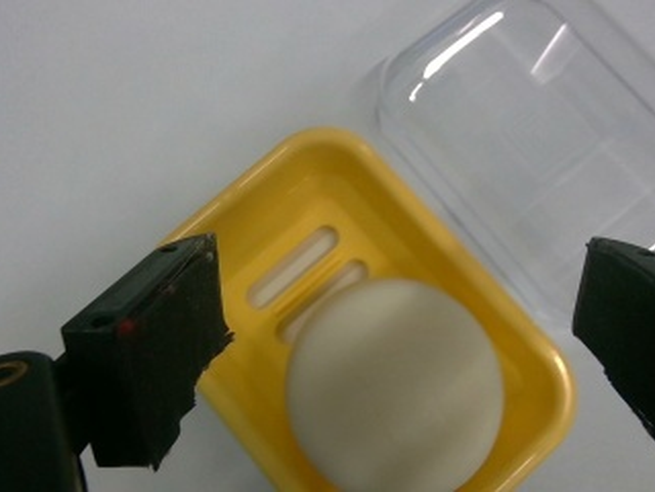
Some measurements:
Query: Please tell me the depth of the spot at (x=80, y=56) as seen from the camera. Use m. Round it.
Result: roughly 0.20 m
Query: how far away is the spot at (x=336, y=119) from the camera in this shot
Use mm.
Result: roughly 188 mm
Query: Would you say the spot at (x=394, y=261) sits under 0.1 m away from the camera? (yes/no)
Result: no
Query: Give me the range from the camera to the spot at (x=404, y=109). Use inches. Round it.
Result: roughly 7 in
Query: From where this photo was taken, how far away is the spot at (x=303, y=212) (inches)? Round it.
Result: roughly 7 in
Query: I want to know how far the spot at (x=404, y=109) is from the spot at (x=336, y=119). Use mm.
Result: roughly 29 mm
